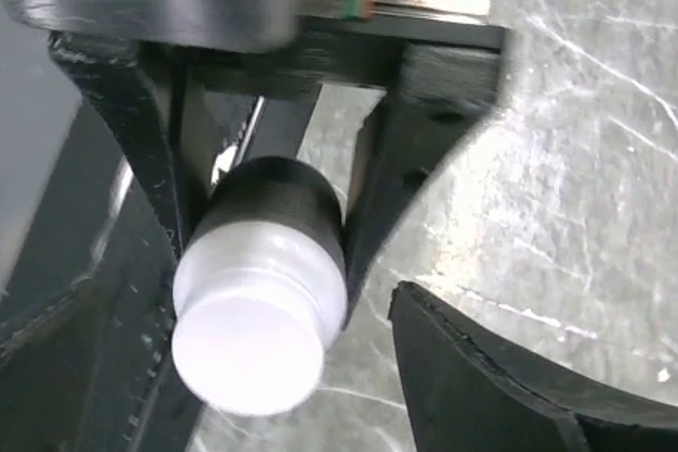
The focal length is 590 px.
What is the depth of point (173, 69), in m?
0.16
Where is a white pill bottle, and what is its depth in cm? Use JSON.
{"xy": [261, 270], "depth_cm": 14.9}
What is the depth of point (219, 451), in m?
0.36
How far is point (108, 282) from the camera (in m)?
0.38
